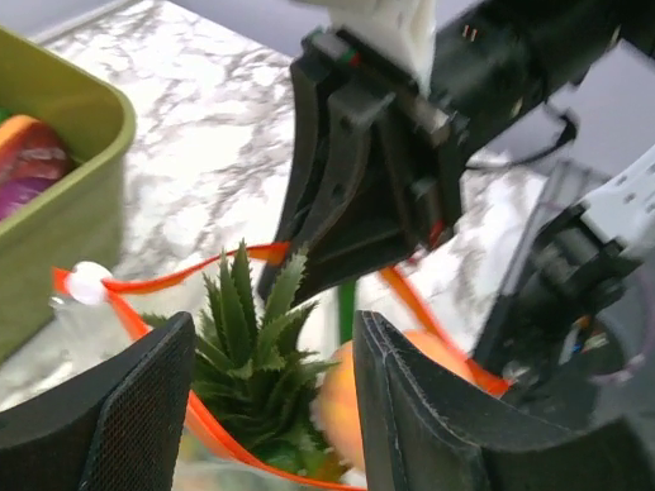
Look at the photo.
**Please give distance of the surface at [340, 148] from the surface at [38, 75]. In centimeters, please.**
42.2 centimeters

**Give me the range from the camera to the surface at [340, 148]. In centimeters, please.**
21.8 centimeters

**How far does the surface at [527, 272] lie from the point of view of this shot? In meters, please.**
0.648 meters

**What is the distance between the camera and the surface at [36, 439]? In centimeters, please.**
6.1 centimeters

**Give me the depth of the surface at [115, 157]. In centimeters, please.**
42.2 centimeters

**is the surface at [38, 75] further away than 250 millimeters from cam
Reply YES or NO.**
YES

